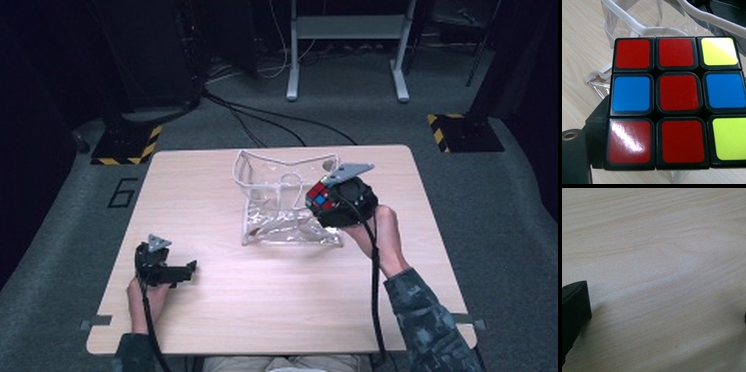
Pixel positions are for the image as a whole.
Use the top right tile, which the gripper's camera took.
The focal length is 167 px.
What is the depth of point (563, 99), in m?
0.30
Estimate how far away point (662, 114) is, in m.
0.06
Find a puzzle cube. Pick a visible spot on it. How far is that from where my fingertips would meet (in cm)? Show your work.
Where the fingertips would meet: at (670, 101), depth ≈ 11.2 cm
Puzzle cube: at (681, 103), depth ≈ 5.9 cm
Ahead = object depth - fingertip depth = 5.9 - 11.2 = -5.3 cm
Right of the fingertips ≈ 0.0 cm
Down from the fingertips ≈ -0.3 cm
Total distance = √(ahead² + right² + down²) = √((-5.3)² + 0.0² + (-0.3)²) = 5.3 cm
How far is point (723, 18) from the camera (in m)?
1.64
